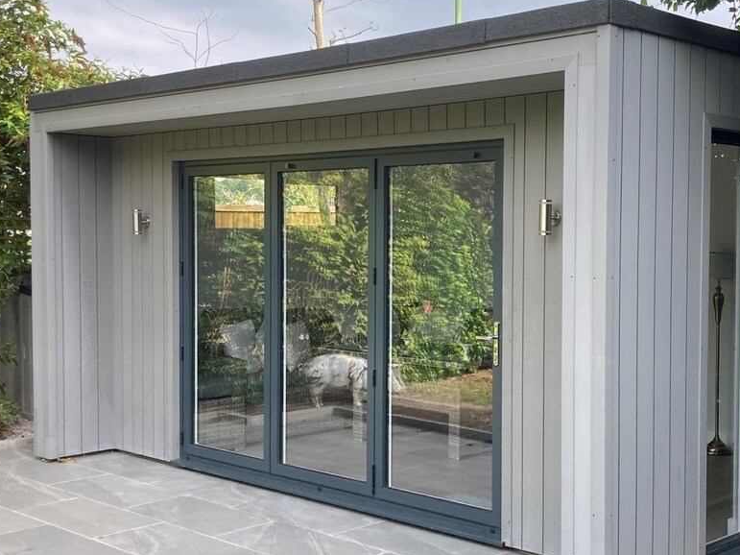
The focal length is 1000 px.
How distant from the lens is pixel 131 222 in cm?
662

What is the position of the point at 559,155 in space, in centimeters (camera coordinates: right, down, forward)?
(82, -53, 431)

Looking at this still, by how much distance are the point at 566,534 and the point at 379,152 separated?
7.20ft

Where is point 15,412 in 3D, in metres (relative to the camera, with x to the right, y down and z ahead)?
(-2.55, 0.98, 7.45)

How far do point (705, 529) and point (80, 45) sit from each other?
6.25 m

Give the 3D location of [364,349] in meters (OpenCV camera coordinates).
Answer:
(-0.03, 0.38, 5.23)

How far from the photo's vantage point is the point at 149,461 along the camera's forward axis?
6.54 m

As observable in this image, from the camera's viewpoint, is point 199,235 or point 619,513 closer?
point 619,513

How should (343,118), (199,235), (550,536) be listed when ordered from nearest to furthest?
(550,536), (343,118), (199,235)

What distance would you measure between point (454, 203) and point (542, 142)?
0.59 meters

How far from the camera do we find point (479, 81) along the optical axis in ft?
13.1

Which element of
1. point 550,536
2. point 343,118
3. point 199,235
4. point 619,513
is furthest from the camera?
point 199,235

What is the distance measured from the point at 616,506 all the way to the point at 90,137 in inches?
173

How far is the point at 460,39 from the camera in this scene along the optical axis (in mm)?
4000

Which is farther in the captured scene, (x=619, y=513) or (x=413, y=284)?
(x=413, y=284)

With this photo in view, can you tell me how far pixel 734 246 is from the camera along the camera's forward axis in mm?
4356

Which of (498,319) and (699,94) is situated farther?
(498,319)

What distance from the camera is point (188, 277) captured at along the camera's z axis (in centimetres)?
626

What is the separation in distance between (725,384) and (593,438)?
44.8 inches

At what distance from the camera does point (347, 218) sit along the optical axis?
5.29 m

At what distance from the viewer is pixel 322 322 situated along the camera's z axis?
5.49 meters

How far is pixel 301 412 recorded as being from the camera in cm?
564

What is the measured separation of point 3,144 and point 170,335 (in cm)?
232
